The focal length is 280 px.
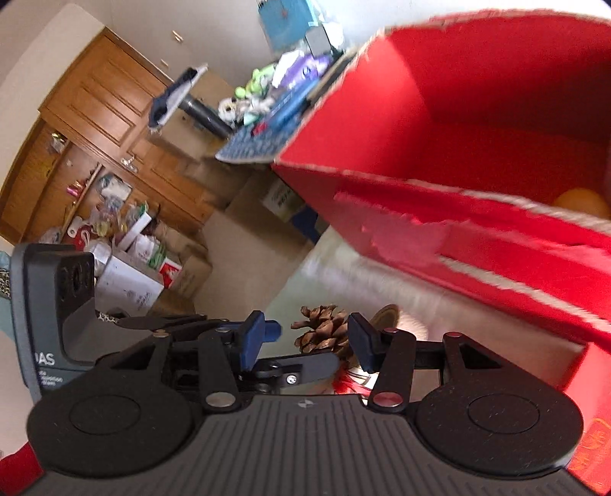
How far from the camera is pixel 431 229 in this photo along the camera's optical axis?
0.114 metres

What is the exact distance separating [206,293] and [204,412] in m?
2.013

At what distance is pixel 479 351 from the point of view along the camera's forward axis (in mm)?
72

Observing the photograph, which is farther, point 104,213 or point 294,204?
point 104,213

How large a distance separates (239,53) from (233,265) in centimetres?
130.9

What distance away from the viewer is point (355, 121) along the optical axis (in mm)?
212

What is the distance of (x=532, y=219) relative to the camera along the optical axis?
6.7 centimetres

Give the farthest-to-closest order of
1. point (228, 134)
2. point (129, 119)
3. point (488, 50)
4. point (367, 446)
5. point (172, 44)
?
point (129, 119) → point (172, 44) → point (228, 134) → point (488, 50) → point (367, 446)

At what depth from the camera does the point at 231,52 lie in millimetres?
1075

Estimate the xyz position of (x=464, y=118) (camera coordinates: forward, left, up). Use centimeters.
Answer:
(24.9, -16.8, 13.9)

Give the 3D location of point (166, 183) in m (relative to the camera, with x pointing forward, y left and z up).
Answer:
(2.206, 1.213, 0.550)

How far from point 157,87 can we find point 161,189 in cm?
90.5

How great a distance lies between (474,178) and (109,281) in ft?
6.240

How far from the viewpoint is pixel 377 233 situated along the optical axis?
0.167m

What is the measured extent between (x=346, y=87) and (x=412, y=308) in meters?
0.180

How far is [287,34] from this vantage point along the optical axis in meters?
0.683

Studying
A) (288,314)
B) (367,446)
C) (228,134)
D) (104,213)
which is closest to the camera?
(367,446)

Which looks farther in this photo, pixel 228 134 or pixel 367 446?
pixel 228 134

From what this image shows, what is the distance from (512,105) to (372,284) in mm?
219

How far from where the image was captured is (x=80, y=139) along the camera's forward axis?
5.504 feet

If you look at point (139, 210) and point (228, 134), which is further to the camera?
point (139, 210)

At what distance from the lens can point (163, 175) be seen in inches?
85.58

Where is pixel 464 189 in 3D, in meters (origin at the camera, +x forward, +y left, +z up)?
(0.224, -0.140, 0.052)
